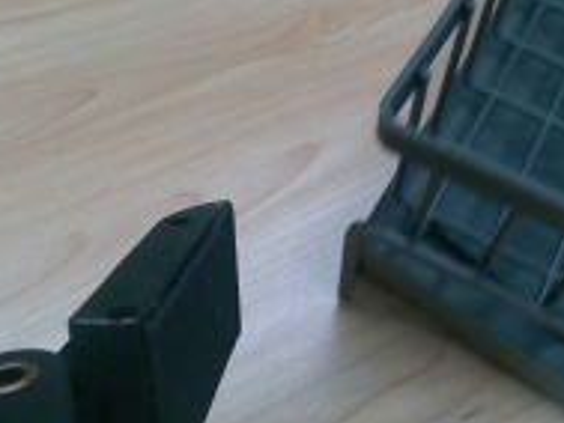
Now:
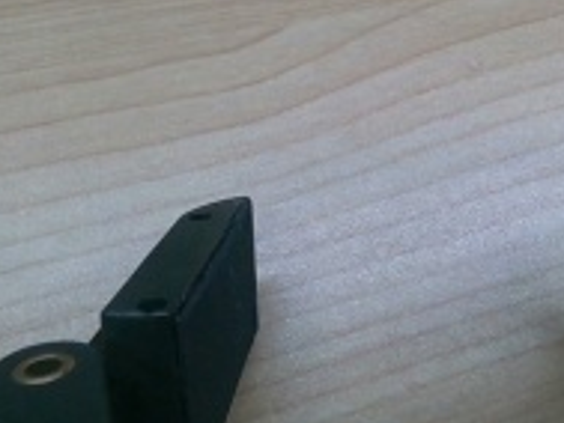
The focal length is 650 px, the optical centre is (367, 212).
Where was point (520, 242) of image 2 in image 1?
out of view
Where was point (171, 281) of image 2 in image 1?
on the gripper
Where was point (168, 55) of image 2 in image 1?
out of view
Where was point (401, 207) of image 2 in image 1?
out of view
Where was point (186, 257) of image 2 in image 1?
on the gripper
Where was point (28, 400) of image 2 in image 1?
on the gripper
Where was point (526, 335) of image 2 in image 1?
out of view
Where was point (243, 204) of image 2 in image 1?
on the gripper
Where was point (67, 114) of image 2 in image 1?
out of view
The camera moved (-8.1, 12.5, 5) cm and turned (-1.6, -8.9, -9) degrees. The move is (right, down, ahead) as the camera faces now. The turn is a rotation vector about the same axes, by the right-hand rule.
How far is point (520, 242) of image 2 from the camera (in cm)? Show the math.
Same point in image 1: out of view, so can't triangulate
Estimated depth ≈ 12.0 cm
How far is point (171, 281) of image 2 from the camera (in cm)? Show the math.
Same point in image 1: it moves with the camera, so can't triangulate
Estimated depth ≈ 7.2 cm
